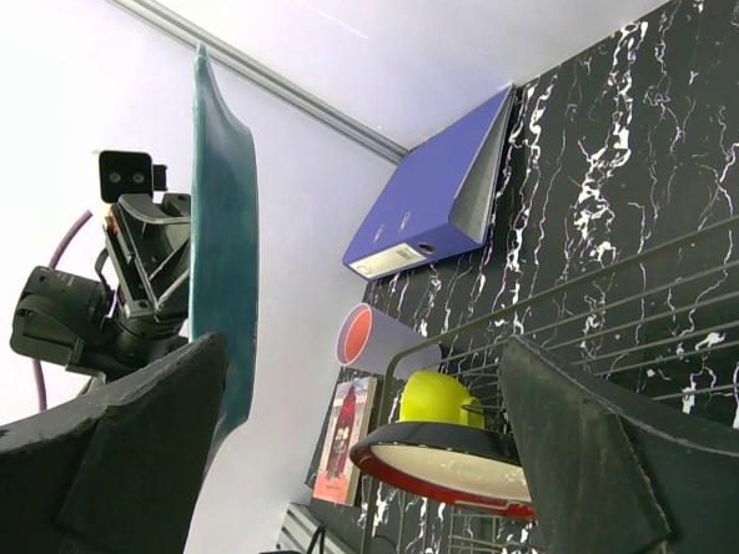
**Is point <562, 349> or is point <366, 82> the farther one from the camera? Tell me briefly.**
Point <366, 82> is further.

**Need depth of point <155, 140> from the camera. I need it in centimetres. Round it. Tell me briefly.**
Roughly 83 centimetres from the viewpoint.

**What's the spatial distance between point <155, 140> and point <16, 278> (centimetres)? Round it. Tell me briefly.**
It's about 31 centimetres.

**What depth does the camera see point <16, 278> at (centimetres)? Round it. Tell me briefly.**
It's about 72 centimetres away.

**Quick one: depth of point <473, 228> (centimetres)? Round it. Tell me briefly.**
Somewhere near 68 centimetres.

